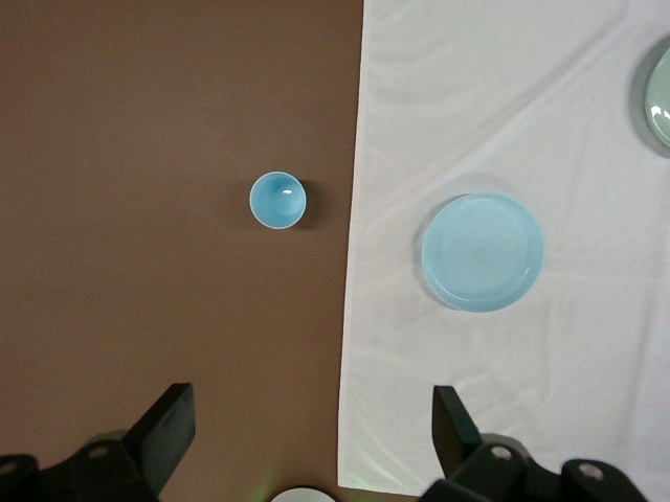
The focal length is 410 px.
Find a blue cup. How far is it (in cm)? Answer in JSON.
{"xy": [277, 198], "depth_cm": 62.5}
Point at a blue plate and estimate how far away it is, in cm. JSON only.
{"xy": [483, 251], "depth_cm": 62.6}
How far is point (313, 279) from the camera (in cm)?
64.8
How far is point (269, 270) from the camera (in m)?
0.648
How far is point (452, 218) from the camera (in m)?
0.620
